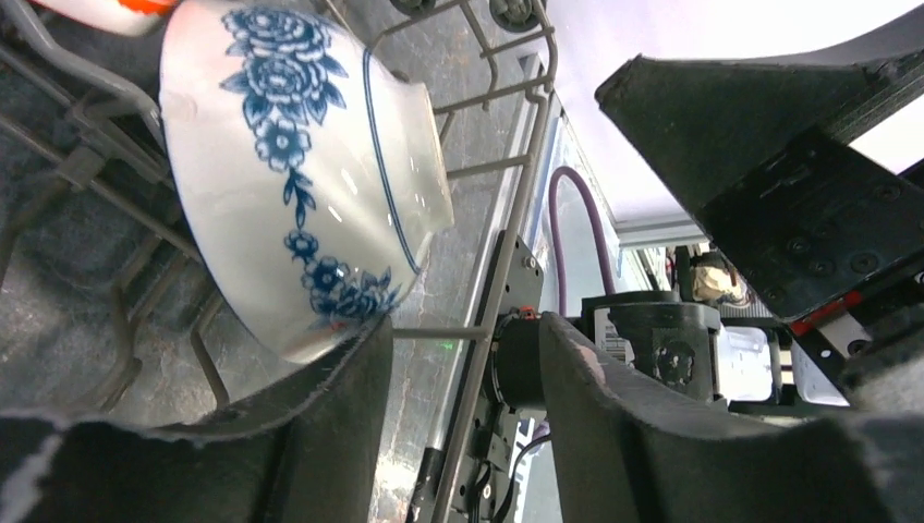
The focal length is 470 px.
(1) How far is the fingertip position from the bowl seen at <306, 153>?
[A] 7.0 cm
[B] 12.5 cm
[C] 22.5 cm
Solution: [A]
